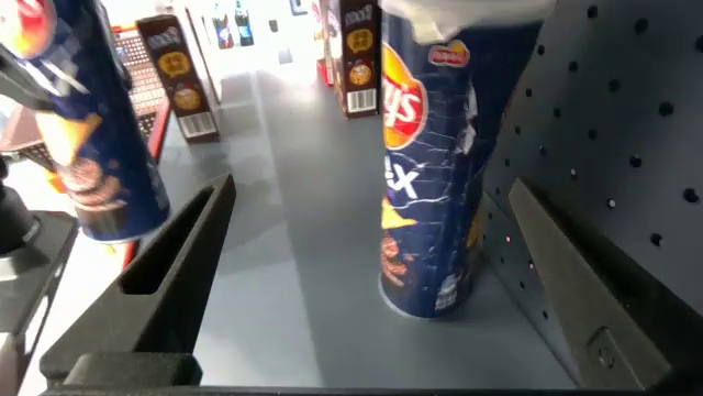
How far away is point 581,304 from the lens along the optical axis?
8.6 centimetres

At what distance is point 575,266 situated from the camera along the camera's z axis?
88 millimetres

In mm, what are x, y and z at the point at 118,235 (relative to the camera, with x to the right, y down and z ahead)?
(-172, 29, 265)

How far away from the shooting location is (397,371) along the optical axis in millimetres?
246

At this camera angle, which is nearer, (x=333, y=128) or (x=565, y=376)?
(x=565, y=376)

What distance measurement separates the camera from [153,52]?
38.8 cm

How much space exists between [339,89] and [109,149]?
12.89 inches

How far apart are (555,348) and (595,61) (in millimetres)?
185

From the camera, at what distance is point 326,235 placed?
34.2cm

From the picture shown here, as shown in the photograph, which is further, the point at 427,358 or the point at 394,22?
the point at 427,358

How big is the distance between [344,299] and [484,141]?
0.172 meters

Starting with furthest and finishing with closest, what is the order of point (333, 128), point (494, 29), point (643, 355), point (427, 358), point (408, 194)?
1. point (333, 128)
2. point (427, 358)
3. point (408, 194)
4. point (494, 29)
5. point (643, 355)

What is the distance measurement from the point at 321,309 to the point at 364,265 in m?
0.055

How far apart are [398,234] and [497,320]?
0.111 m

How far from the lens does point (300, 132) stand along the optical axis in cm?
48.3

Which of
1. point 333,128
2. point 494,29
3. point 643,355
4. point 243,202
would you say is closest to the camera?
point 643,355

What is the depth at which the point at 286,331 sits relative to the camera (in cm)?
27.1

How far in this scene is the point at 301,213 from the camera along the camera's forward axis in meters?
0.366

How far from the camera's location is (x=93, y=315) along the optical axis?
70 millimetres

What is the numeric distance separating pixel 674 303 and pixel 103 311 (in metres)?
0.116

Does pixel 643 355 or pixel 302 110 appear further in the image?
pixel 302 110

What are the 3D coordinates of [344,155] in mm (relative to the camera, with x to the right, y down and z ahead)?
(-7, -51, 439)

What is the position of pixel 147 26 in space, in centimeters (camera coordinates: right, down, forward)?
(-21.1, -17.7, 37.2)
